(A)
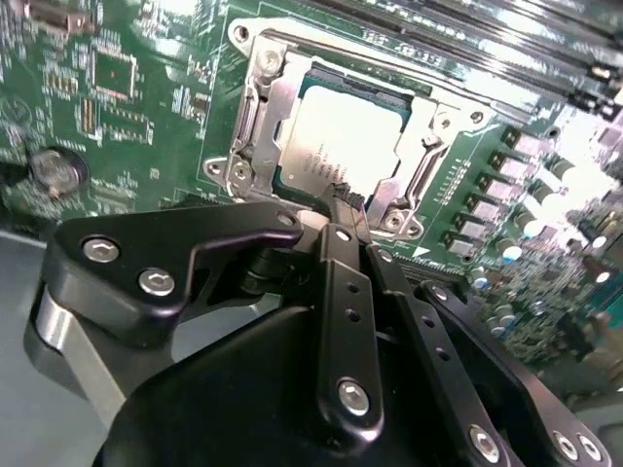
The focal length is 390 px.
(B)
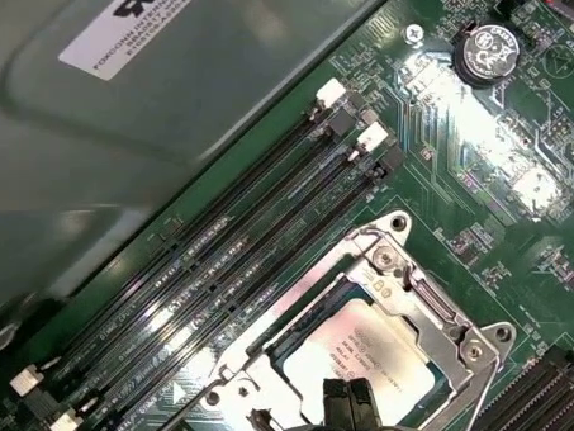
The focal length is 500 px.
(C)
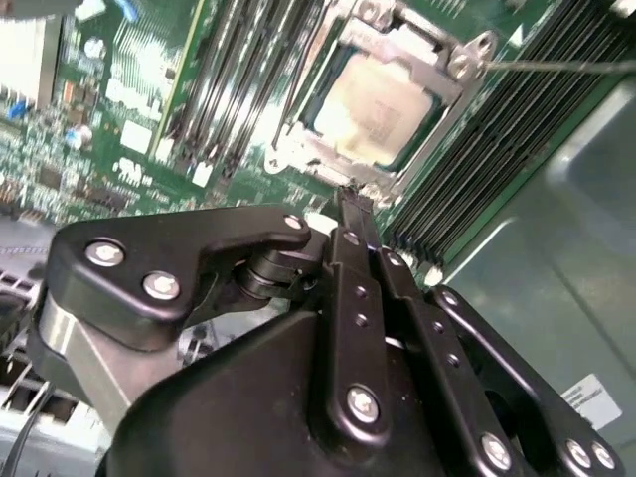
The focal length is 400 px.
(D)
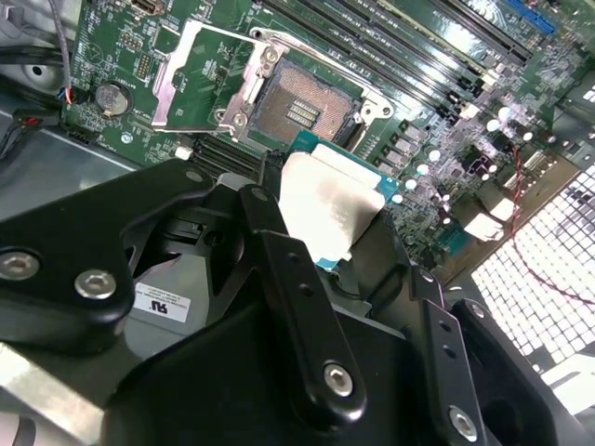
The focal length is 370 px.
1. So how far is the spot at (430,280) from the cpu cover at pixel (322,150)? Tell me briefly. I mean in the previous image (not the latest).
9.5cm or so.
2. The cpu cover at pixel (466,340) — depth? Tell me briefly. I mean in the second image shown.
Around 17.7cm.
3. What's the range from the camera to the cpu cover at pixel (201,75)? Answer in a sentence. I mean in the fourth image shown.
It's about 23.2cm away.
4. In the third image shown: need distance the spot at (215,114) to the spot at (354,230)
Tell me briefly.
Roughly 9.4cm in a straight line.
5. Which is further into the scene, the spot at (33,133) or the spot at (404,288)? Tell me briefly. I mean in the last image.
The spot at (33,133), I'd say.
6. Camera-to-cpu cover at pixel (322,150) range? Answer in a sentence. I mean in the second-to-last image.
I'd estimate 18.9cm.
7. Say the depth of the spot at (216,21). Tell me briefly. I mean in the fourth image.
Depth: 21.4cm.
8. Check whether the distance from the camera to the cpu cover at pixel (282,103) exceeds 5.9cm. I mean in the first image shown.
Yes.
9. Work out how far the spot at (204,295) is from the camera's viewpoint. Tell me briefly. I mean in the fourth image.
About 21.3cm.
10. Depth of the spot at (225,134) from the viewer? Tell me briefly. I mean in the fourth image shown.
25.3cm from the camera.
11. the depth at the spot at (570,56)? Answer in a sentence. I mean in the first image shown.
I'd say 13.4cm.
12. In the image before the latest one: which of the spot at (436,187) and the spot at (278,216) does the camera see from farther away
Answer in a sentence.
It's the spot at (436,187).
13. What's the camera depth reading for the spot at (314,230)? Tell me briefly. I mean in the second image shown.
18.3cm or so.
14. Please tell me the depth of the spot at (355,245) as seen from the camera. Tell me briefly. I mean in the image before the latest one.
About 12.2cm.
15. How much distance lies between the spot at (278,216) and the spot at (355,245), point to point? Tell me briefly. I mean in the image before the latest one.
~2.5cm
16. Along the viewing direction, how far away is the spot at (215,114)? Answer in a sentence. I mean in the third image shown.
I'd estimate 18.4cm.
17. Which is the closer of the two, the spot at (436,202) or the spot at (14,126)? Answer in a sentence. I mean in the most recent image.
The spot at (14,126) is closer to the camera.
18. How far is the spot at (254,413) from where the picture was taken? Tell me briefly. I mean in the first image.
About 6.2cm from the camera.
